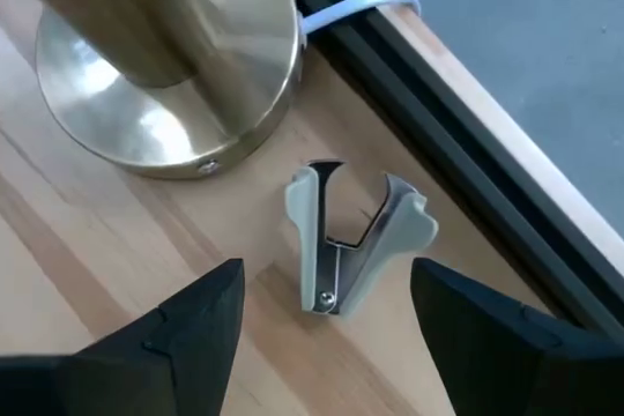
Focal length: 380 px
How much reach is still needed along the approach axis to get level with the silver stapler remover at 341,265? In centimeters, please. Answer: 1.7 centimeters.
